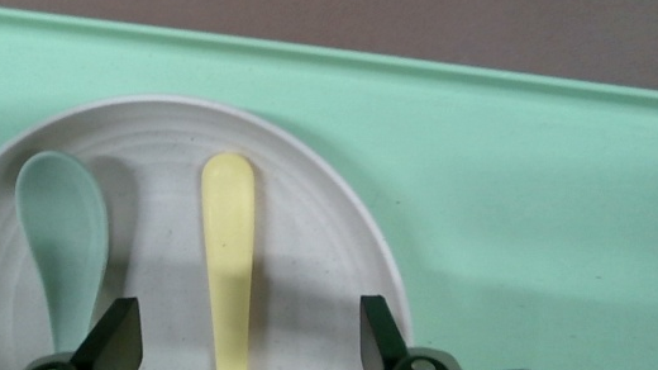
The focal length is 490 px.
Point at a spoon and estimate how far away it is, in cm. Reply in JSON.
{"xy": [58, 198], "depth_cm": 19.9}
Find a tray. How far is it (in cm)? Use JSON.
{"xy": [523, 195], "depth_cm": 20.2}
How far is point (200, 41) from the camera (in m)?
0.208
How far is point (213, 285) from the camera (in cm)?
20.1
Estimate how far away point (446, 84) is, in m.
0.205
